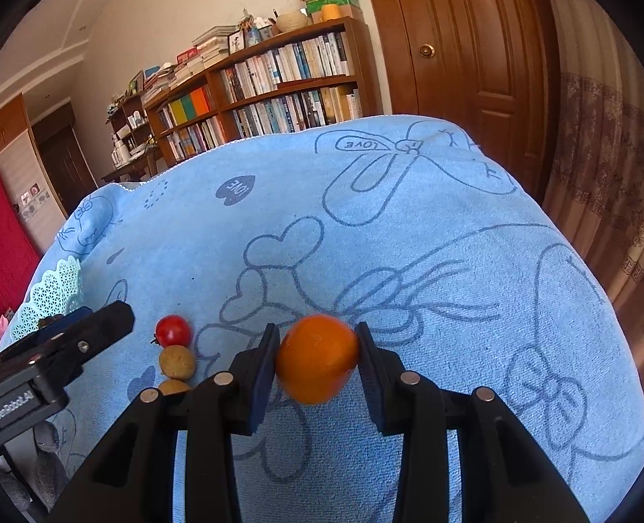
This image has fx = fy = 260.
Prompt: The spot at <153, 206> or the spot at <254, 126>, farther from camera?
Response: spot at <254, 126>

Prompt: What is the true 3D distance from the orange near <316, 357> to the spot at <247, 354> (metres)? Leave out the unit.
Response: 0.027

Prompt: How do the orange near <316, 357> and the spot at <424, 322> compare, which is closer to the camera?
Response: orange near <316, 357>

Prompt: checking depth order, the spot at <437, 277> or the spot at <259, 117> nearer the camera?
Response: spot at <437, 277>

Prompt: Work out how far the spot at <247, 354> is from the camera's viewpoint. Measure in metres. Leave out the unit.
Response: 0.093

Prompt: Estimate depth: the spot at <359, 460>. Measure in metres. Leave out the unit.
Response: 0.100

